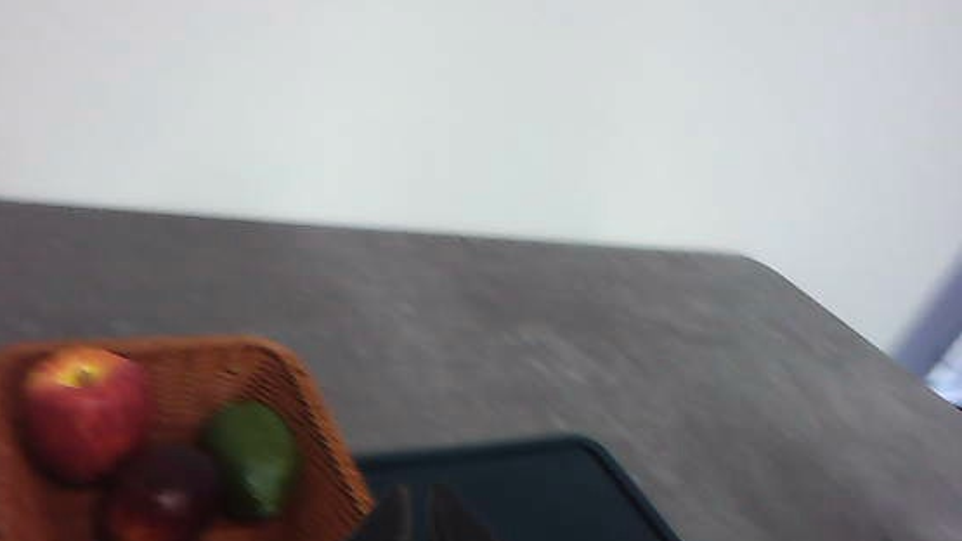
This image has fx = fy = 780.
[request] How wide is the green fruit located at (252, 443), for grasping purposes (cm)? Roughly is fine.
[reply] Probably around 5 centimetres.
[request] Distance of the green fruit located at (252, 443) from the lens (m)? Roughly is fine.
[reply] I'd estimate 0.46 metres.
